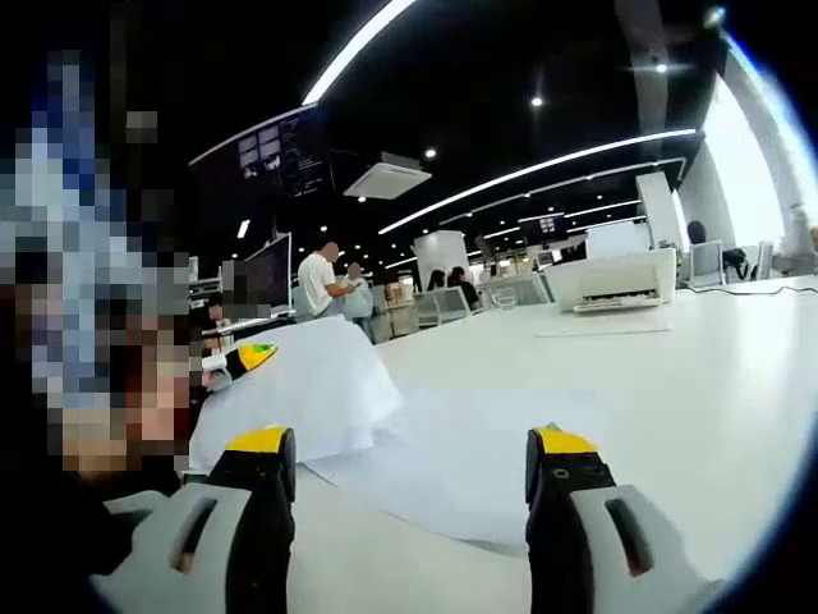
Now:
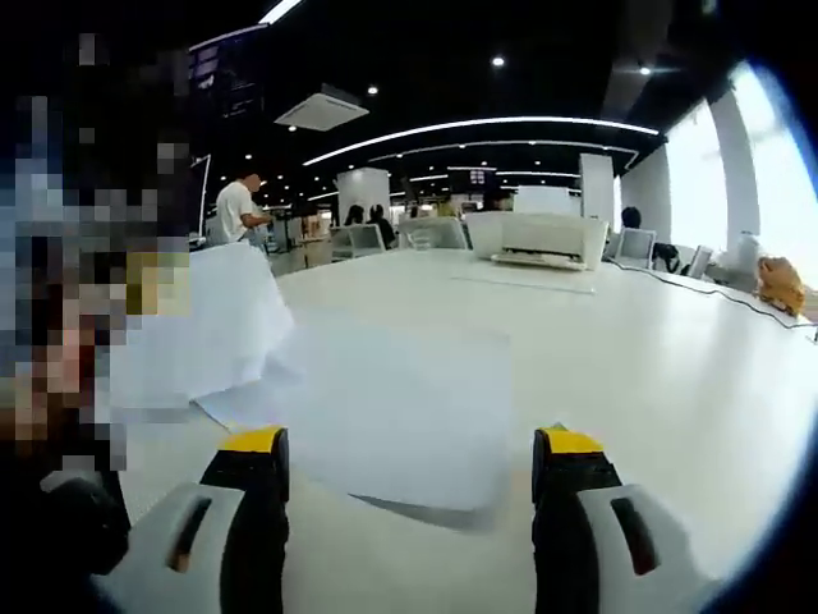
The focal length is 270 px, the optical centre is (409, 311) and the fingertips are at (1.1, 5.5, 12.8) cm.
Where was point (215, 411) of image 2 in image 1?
[326, 473]
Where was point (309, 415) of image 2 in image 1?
[420, 476]
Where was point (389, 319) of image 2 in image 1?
[484, 384]
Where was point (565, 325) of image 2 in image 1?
[646, 368]
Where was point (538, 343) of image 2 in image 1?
[621, 391]
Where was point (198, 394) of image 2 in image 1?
[307, 457]
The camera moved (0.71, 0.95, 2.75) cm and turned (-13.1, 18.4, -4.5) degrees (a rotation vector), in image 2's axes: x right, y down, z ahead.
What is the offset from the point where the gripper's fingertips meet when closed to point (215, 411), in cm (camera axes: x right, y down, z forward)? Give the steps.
Same point in image 1: (326, 473)
Lens distortion: too large to triangulate
Estimated depth ≈ 14.5 cm
Right of the camera ≈ -13.8 cm
Down from the camera ≈ 7.1 cm
Offset = (right, down, depth) - fingertips = (-13.8, 7.1, 14.5) - (1.1, 5.5, 12.8) = (-14.9, 1.6, 1.7) cm
Is that point where the fingertips would close? no
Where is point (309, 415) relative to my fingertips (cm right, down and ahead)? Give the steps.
Same point in image 1: (420, 476)
Lens distortion: too large to triangulate
Estimated depth ≈ 15.3 cm
Right of the camera ≈ -6.3 cm
Down from the camera ≈ 6.5 cm
Offset = (right, down, depth) - fingertips = (-6.3, 6.5, 15.3) - (1.1, 5.5, 12.8) = (-7.4, 1.0, 2.5) cm
Is that point where the fingertips would close? no
